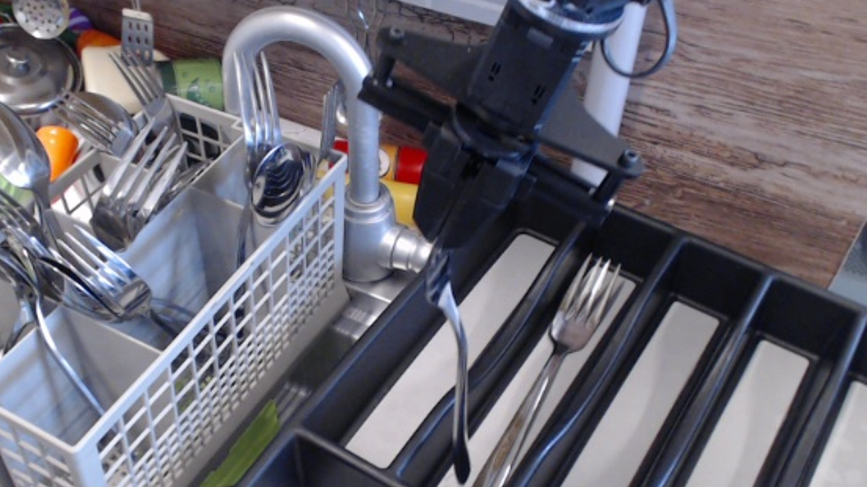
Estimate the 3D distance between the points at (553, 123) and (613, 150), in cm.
2.3
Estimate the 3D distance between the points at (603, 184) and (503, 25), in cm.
7.0
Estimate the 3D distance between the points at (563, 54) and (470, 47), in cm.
5.1
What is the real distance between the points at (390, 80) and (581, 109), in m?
0.069
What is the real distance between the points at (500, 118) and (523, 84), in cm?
1.5
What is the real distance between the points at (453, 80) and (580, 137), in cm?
4.8
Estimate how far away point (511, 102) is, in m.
0.318
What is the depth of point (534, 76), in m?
0.308
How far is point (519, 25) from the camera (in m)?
0.300
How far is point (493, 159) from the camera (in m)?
0.344
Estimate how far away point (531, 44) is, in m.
0.302
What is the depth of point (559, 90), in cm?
30.9
